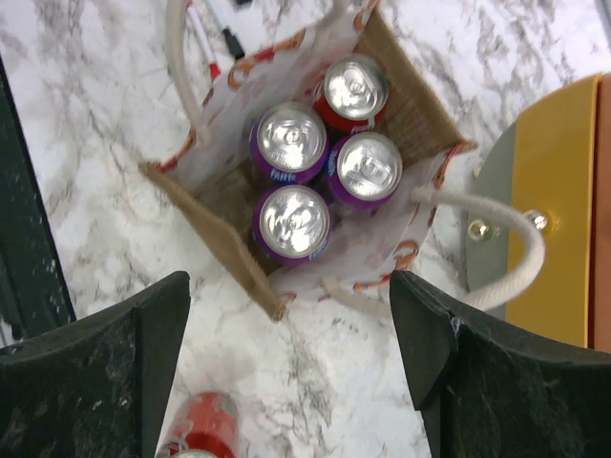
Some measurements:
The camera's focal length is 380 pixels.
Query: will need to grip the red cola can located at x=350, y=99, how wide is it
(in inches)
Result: 2.4 inches
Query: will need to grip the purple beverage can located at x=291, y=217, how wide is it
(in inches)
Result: 2.4 inches
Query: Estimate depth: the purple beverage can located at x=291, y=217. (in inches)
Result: 11.4 inches
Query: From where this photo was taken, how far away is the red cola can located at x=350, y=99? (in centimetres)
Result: 30.3 centimetres
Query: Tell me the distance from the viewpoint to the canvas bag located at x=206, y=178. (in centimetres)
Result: 34.3 centimetres
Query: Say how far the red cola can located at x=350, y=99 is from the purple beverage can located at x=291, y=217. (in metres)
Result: 0.108 metres
